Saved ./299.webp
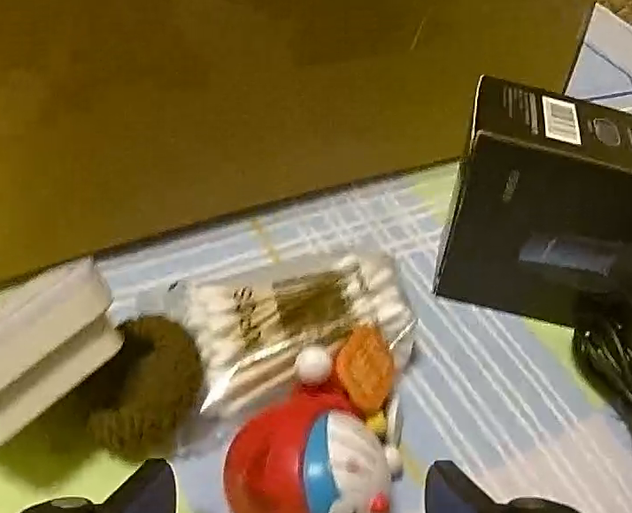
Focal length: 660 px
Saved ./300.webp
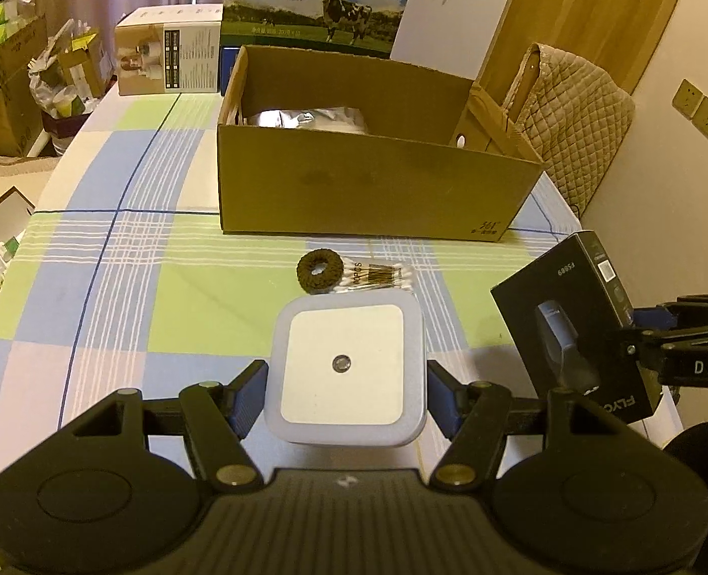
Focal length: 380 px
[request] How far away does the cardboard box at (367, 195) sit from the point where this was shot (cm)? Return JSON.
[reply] {"value_cm": 36.0}
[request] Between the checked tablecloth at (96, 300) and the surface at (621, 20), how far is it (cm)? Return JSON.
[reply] {"value_cm": 118.4}
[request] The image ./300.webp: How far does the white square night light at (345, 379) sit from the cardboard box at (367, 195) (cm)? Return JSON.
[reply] {"value_cm": 26.1}
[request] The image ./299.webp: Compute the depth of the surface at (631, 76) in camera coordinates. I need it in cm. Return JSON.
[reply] {"value_cm": 42.6}
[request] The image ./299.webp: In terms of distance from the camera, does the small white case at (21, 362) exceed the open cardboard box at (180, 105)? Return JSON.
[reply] {"value": false}
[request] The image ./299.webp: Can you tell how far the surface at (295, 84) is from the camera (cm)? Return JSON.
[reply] {"value_cm": 24.3}
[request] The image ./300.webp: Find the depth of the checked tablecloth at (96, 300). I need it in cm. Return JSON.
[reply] {"value_cm": 29.2}
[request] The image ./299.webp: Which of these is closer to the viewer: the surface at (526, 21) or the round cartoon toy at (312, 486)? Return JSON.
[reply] {"value": "round cartoon toy at (312, 486)"}
